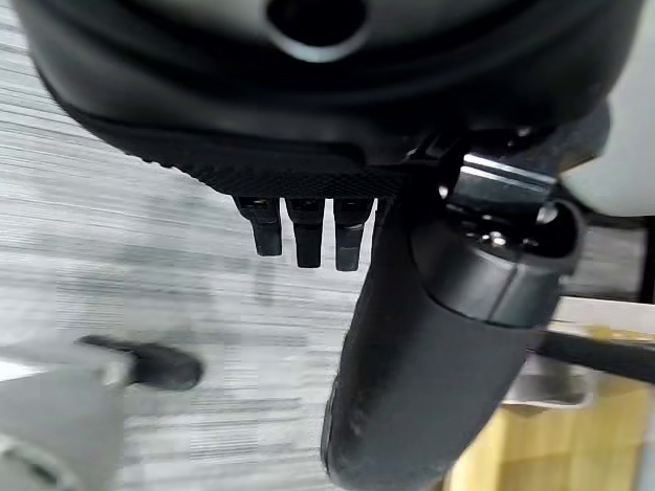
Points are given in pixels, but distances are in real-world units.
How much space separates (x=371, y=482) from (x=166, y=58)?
10.0cm

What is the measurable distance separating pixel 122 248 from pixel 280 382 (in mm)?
355

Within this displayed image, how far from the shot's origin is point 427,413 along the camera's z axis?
0.211 feet

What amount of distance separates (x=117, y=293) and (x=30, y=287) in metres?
0.114

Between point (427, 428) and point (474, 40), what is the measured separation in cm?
7.1

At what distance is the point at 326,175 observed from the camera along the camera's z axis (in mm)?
73

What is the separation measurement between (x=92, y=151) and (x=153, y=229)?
5.60 inches

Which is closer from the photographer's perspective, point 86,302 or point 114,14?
point 114,14

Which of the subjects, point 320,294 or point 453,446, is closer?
point 453,446

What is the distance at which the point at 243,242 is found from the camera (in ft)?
1.865

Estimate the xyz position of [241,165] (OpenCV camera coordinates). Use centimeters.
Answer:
(-1.8, -1.6, 6.8)

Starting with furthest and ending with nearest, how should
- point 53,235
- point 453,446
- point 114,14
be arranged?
point 53,235 > point 453,446 > point 114,14

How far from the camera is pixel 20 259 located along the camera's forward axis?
0.485 metres

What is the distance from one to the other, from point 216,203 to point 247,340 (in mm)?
249

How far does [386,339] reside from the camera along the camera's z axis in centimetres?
6.1

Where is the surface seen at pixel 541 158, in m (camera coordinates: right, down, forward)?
(0.036, -0.015, 0.053)

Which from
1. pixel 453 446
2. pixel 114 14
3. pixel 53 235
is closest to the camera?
pixel 114 14

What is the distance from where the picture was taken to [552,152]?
0.053 m

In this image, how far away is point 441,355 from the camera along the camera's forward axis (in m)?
0.057

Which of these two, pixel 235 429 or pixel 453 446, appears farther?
pixel 235 429

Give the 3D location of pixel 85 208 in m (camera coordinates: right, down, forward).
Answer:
(-0.370, -0.055, 0.507)

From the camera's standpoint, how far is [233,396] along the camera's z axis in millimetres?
574

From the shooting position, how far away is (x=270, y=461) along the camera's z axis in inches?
23.63
